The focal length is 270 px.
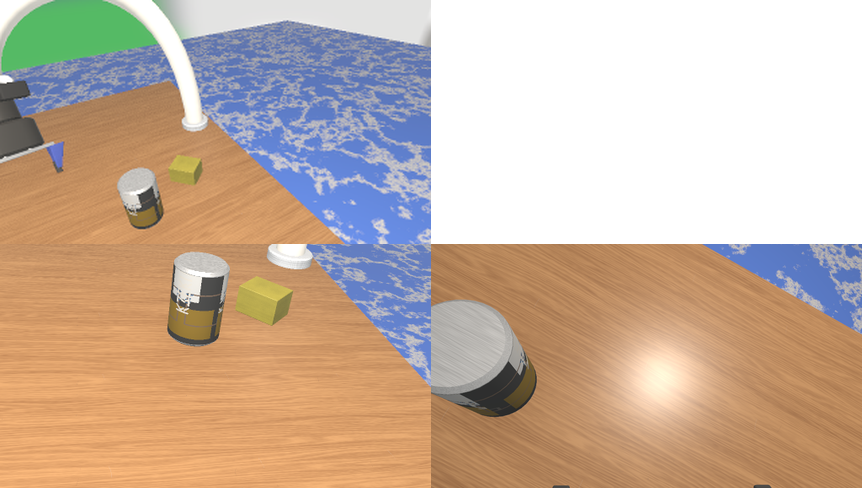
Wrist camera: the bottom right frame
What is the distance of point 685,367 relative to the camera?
34.4cm

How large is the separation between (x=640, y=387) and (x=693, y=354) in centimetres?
8.4

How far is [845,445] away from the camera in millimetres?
352

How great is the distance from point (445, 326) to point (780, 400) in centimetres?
36.6

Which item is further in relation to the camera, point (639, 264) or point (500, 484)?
point (639, 264)

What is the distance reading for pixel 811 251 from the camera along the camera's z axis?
1.600 meters

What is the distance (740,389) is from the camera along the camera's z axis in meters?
0.349

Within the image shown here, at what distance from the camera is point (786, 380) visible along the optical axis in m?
0.367

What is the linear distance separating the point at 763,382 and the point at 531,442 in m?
0.290

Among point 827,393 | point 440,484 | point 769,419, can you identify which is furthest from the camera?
point 827,393

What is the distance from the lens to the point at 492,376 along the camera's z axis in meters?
0.192

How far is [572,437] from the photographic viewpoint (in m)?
0.290

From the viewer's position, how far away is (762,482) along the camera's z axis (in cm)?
31.4

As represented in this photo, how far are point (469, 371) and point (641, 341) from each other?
0.648 feet

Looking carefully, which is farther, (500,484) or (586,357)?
(586,357)

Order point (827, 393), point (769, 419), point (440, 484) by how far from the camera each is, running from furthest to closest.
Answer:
point (827, 393)
point (769, 419)
point (440, 484)

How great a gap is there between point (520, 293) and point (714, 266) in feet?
0.904

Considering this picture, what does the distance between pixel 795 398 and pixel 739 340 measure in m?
0.105

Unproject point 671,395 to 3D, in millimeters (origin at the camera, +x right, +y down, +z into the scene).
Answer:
(30, 35, 327)

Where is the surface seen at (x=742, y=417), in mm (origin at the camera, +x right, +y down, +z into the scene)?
(119, 64, 336)

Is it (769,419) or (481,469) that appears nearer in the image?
(481,469)

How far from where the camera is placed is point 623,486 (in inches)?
11.17

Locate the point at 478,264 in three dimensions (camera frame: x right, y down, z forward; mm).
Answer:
(-207, -125, 333)
